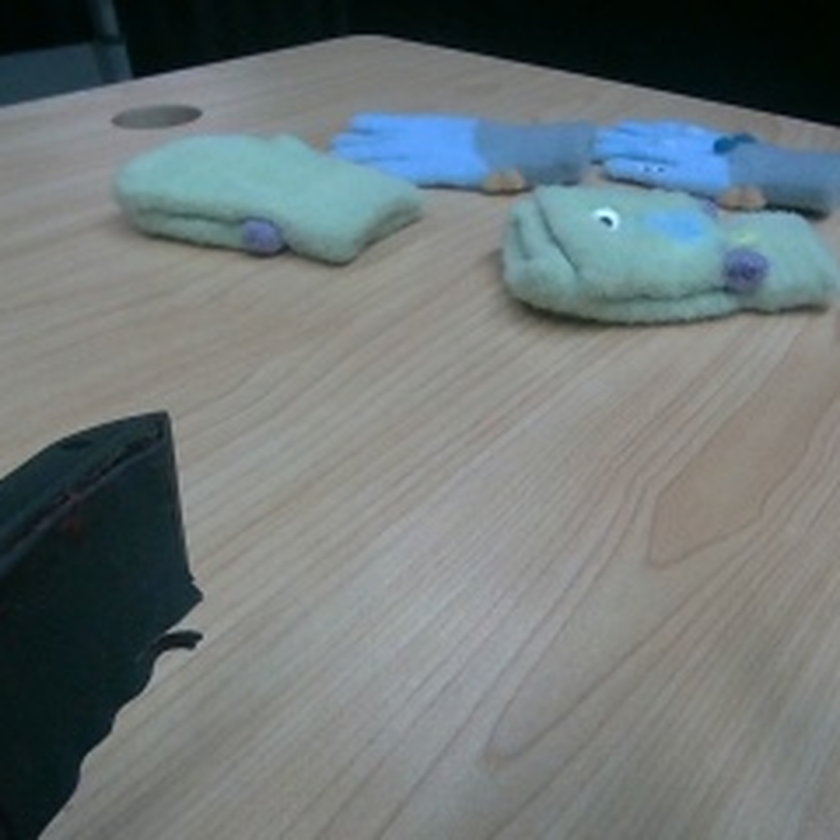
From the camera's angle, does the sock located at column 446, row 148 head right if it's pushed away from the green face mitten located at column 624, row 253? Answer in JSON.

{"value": "no"}

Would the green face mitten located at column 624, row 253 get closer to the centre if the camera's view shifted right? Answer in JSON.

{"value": "yes"}

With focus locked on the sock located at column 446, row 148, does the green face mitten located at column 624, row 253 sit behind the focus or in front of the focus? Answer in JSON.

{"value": "in front of the focus"}

